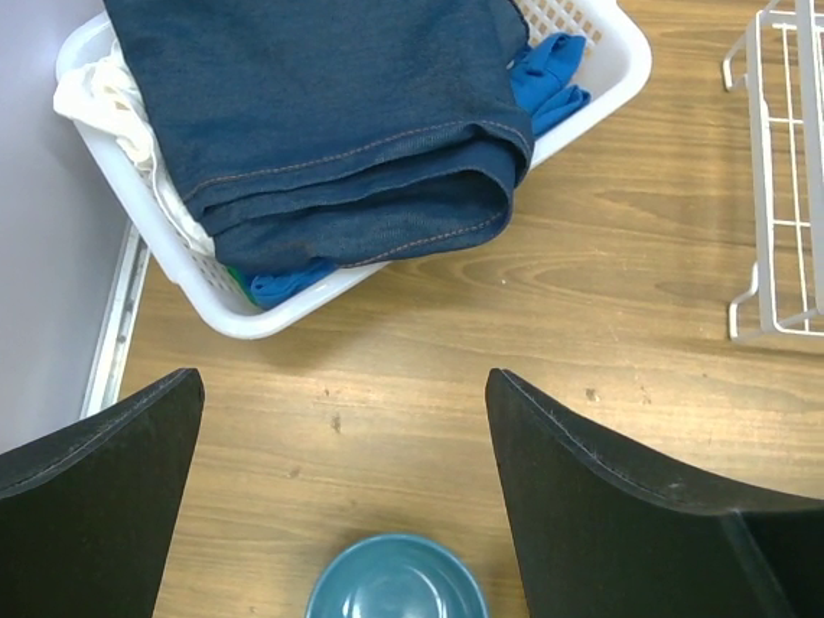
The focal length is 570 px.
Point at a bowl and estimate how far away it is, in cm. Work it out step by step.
Location: (396, 592)
Edge pixels: (312, 592), (481, 592)
Size in pixels = 481 − 312 = 169 px
Actual size ≈ 10.8 cm
Distance from the camera = focal length × actual size ÷ size in pixels = 570 × 10.8 ÷ 169 = 36.4 cm
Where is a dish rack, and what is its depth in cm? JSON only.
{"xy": [781, 44], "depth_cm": 49.5}
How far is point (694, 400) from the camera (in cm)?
42.2
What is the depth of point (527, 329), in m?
0.439
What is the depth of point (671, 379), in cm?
42.6
